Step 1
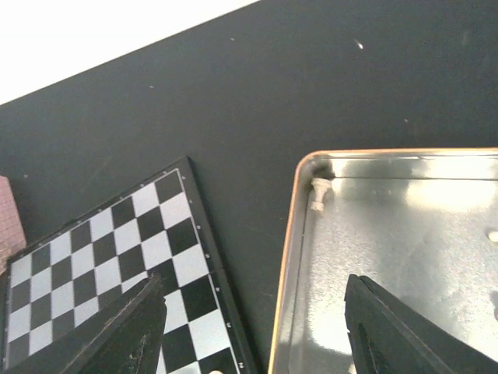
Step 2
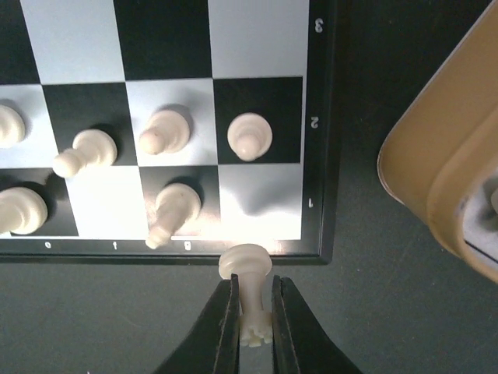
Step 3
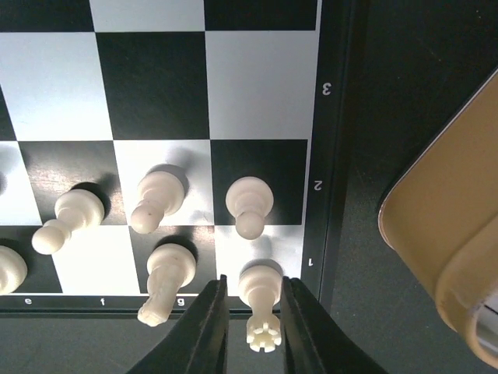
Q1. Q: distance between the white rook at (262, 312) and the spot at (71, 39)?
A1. approx. 4 inches

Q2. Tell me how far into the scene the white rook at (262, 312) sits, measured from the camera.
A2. approx. 4 inches

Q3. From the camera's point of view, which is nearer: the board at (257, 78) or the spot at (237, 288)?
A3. the board at (257, 78)

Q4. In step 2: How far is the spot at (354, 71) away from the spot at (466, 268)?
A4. approx. 4 inches

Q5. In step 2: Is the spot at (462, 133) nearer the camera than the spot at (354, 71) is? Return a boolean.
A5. true

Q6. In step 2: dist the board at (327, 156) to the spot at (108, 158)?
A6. approx. 3 inches

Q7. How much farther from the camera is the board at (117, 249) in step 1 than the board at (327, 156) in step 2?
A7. 9 inches

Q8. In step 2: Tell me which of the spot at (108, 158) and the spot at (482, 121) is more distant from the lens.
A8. the spot at (108, 158)

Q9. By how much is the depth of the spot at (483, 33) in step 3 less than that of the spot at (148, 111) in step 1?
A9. 13 inches

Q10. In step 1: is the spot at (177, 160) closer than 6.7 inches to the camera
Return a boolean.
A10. false

